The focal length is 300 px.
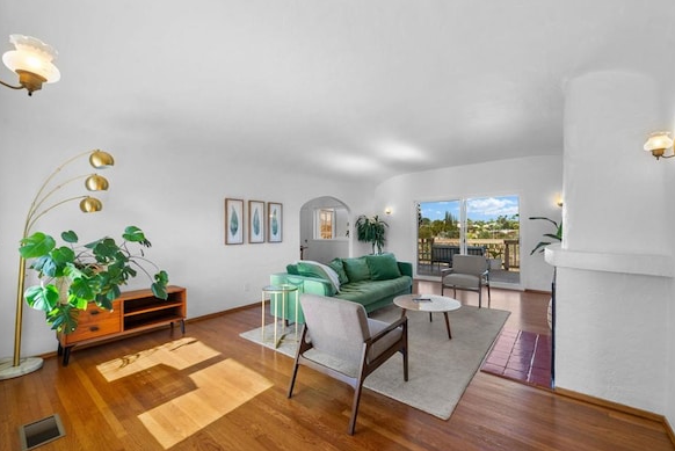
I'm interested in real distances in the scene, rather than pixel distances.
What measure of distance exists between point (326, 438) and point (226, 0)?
2642 mm

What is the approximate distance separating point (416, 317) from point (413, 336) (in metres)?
0.76

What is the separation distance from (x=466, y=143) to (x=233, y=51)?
359 centimetres

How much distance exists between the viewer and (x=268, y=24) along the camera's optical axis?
1.82 meters

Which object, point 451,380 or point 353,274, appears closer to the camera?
point 451,380

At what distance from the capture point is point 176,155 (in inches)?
163

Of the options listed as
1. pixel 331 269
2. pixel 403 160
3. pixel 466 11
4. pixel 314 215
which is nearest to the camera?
pixel 466 11

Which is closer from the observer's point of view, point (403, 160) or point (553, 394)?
point (553, 394)

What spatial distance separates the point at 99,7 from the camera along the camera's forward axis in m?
1.63

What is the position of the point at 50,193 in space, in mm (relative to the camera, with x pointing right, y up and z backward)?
(-2940, 331, -3041)

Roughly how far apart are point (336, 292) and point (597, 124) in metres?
2.90

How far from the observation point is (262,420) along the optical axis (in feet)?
6.69

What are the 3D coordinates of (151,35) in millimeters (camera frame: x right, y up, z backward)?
(-1166, 1191, -1867)

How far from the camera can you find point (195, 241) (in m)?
4.35

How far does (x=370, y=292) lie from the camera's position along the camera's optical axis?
3.92 meters

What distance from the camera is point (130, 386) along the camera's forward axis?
247cm

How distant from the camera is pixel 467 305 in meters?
4.73

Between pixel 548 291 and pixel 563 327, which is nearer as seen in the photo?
pixel 563 327

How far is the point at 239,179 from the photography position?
194 inches

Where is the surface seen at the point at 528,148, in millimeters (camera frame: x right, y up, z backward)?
(3166, 1268, -4930)

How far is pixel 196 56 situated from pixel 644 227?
3403mm

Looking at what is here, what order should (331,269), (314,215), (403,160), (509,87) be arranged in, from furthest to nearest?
(314,215)
(403,160)
(331,269)
(509,87)

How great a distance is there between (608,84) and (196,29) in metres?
2.97
